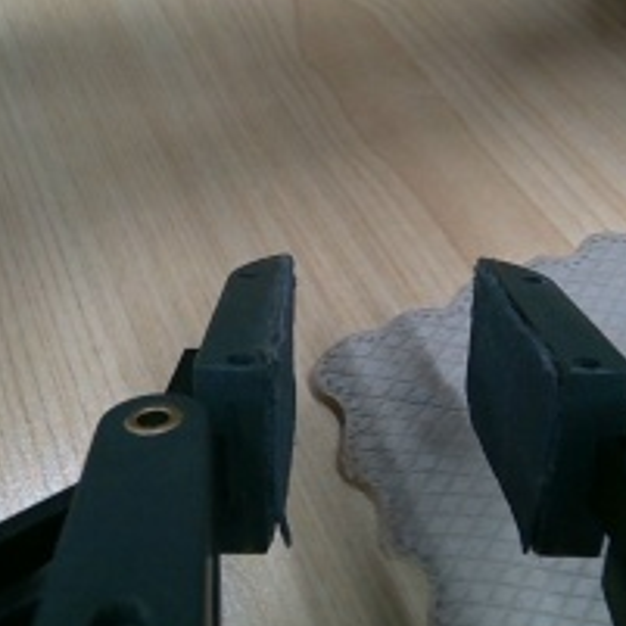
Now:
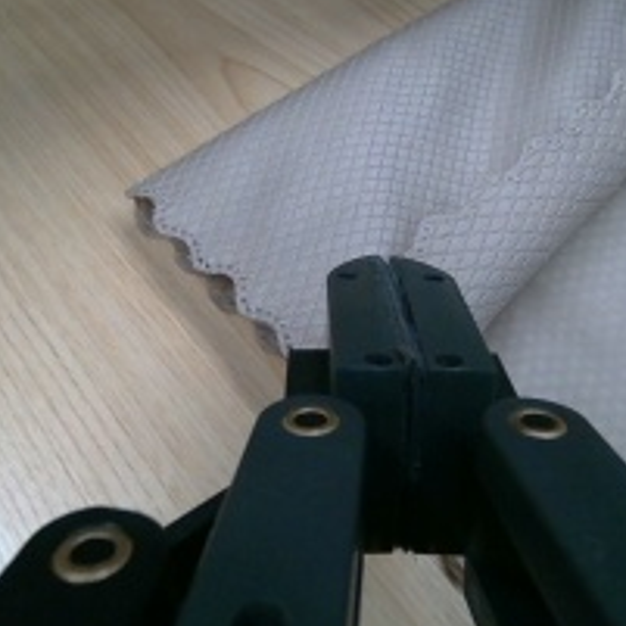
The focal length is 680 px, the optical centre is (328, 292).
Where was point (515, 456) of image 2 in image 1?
on the gripper
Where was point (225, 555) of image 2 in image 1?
on the gripper
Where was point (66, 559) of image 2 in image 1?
on the gripper
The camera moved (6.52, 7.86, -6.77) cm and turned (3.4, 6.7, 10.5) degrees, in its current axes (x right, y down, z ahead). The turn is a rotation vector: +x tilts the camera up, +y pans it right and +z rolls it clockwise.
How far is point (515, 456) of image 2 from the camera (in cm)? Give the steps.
Match in image 1: it moves with the camera, so can't triangulate
Estimated depth ≈ 6.6 cm
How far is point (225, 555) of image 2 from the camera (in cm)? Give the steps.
Match in image 1: it moves with the camera, so can't triangulate
Estimated depth ≈ 5.4 cm
